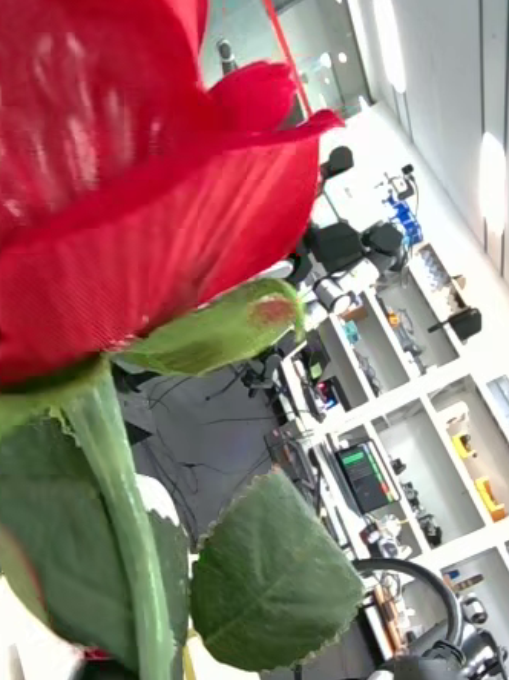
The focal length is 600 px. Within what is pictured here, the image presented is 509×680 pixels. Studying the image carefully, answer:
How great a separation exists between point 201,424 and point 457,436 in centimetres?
286.7

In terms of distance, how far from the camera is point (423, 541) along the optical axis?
500.2 cm

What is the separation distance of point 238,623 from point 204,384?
3.971m

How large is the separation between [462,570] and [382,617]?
2.568m

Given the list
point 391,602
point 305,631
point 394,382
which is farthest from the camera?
point 394,382

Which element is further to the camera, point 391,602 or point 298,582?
point 391,602

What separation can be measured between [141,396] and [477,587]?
11.769 ft

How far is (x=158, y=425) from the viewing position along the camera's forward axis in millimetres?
2955

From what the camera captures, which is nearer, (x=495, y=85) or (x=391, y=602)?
(x=391, y=602)

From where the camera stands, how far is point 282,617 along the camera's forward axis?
10.2 centimetres

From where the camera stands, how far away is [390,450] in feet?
17.656

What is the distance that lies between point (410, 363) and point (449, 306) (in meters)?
0.770

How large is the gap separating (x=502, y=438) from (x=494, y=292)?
4.977ft

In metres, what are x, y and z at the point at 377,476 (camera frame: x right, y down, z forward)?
(0.662, 0.736, 3.179)

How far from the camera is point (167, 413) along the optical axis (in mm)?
3142

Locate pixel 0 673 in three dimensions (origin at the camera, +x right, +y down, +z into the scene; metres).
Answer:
(-0.217, 0.284, 0.497)

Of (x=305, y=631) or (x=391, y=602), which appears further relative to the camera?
(x=391, y=602)

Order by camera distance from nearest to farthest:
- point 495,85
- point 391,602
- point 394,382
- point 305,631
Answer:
point 305,631 → point 391,602 → point 495,85 → point 394,382

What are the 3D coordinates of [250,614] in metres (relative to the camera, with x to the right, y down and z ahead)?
(-0.001, 0.049, 0.103)

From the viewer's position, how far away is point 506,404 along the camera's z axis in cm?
549.5

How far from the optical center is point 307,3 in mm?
6143

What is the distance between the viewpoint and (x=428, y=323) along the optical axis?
5.902m

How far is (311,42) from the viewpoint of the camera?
20.906ft
